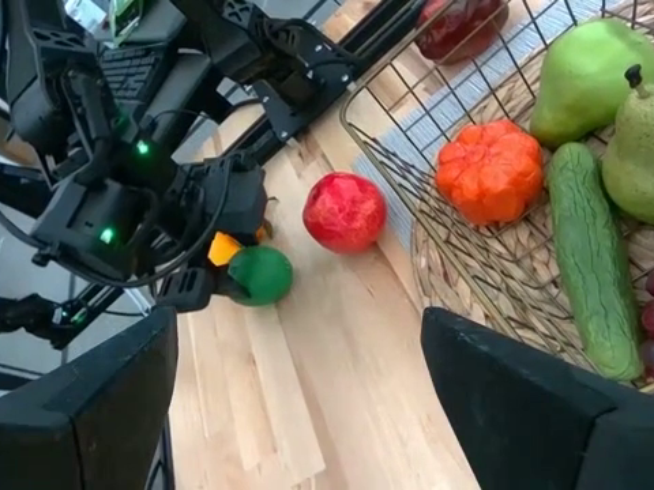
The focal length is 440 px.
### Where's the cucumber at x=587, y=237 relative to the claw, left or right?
Right

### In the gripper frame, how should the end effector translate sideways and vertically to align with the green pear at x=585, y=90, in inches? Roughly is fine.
Right by 8 inches and up by 2 inches

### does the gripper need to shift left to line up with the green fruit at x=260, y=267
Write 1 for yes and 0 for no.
1

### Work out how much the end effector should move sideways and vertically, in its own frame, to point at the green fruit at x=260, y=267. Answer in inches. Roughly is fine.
Left by 1 inch, then down by 5 inches

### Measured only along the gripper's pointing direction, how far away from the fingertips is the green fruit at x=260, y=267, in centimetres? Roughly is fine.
Roughly 34 centimetres

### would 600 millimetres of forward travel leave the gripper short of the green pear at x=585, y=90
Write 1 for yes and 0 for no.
0

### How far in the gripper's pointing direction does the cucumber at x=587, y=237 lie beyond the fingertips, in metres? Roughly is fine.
Roughly 0.17 metres

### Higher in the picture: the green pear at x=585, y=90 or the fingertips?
The green pear at x=585, y=90

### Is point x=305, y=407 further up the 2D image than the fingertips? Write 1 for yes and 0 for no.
0

